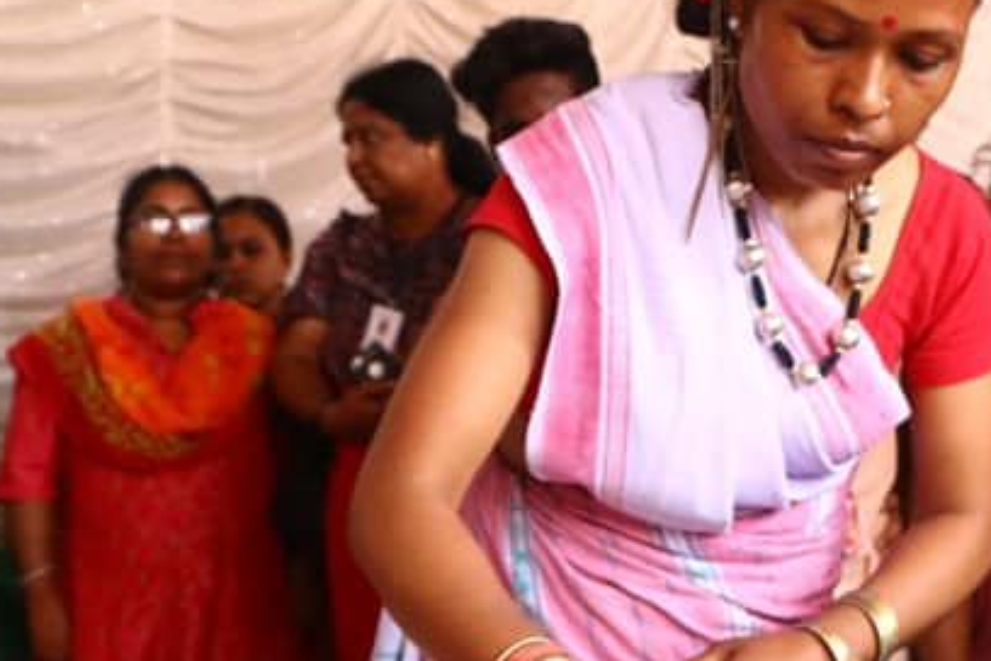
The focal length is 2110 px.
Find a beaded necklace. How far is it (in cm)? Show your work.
Location: (761, 287)
Edges: (734, 142), (831, 373)
Size in pixels = √((831 - 734)² + (373 - 142)²) = 251 px
Physical size ≈ 20.7 cm
Depth = focal length · physical size / size in pixels = 2110 · 20.7 / 251 = 174.0 cm
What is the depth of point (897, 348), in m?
1.806
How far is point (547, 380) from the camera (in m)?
1.708
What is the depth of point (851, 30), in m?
1.566
